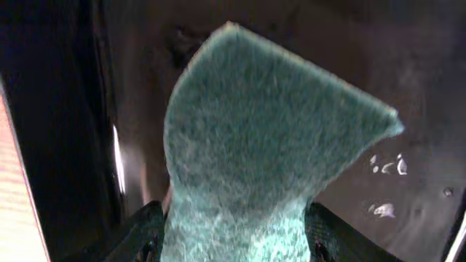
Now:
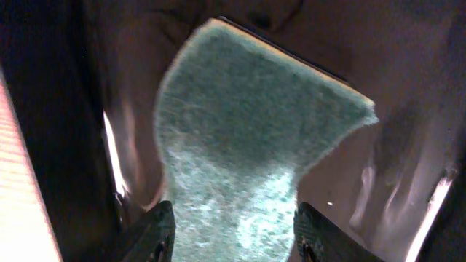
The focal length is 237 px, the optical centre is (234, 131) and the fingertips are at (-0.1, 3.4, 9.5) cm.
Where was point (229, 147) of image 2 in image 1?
[243, 158]
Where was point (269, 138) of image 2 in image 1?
[287, 149]
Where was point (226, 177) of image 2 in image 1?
[237, 191]
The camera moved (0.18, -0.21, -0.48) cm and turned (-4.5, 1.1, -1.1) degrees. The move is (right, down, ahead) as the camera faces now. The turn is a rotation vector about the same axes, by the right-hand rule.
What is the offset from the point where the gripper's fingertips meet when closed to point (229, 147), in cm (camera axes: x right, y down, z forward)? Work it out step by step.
Match in image 1: (243, 158)
Lens distortion: small
Without the rotation = (243, 158) rotated by (4.5, -1.1, 1.1) degrees = (238, 139)
Disparity in x = 238 - 229 = 9 px, too small to triangulate
Estimated depth: about 11.9 cm
Right of the camera = (x - centre x) * depth / focal length = (229 - 234) * 11.9 / 237 = -0.3 cm
Down from the camera = (y - centre y) * depth / focal length = (147 - 131) * 11.9 / 237 = 0.8 cm
From the fingertips = (right, down, depth) - fingertips = (-0.3, 0.8, 11.9) - (-0.1, 3.4, 9.5) = (-0.2, -2.6, 2.4) cm
Between the fingers? no
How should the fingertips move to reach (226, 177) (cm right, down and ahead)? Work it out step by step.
Match in image 1: (237, 191)
Lens distortion: small
Without the rotation = (237, 191) rotated by (4.5, -1.1, 1.1) degrees = (231, 172)
Disparity in x = 231 - 226 = 5 px, too small to triangulate
Estimated depth: about 12.5 cm
Right of the camera = (x - centre x) * depth / focal length = (226 - 234) * 12.5 / 237 = -0.4 cm
Down from the camera = (y - centre y) * depth / focal length = (177 - 131) * 12.5 / 237 = 2.4 cm
From the fingertips = (right, down, depth) - fingertips = (-0.4, 2.4, 12.5) - (-0.1, 3.4, 9.5) = (-0.3, -1.0, 3.0) cm
Between the fingers? no
